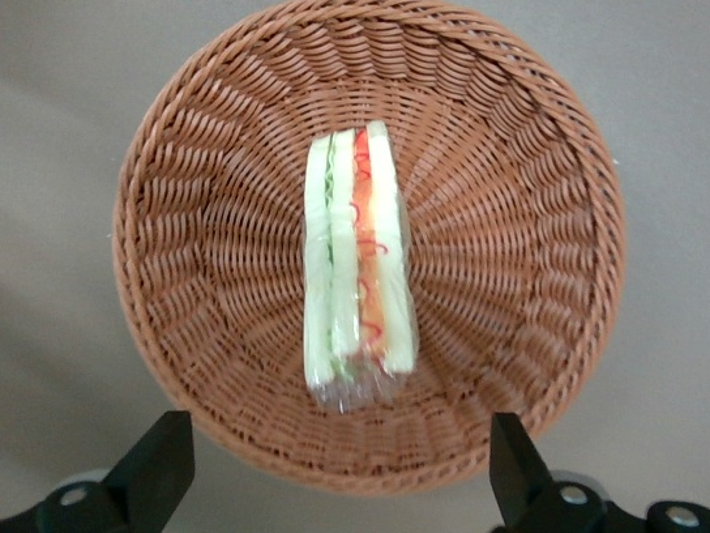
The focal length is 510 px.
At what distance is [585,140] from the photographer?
0.848 ft

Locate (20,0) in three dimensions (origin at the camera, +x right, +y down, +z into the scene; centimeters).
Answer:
(-21.3, -17.0, 33.2)

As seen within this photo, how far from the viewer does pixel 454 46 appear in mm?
262

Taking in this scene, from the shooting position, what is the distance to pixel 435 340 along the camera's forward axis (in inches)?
13.11

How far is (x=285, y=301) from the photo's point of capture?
1.120ft

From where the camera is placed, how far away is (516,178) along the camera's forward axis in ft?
1.018

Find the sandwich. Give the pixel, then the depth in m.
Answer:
[358, 258], 0.248 m

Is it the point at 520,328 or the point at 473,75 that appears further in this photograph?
the point at 520,328

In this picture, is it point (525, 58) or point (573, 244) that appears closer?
point (525, 58)

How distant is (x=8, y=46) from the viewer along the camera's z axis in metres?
0.339

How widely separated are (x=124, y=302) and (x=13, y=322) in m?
0.134

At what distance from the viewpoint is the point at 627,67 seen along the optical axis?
0.299 meters

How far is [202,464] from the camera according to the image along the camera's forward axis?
1.290ft

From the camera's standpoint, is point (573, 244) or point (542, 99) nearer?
point (542, 99)

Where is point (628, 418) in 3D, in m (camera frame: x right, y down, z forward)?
(0.194, 0.108, 0.349)

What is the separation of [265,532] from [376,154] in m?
0.307

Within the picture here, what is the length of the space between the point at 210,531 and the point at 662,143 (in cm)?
43.1

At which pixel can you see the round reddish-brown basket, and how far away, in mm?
[512,197], 311 mm

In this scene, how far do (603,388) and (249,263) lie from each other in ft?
0.848
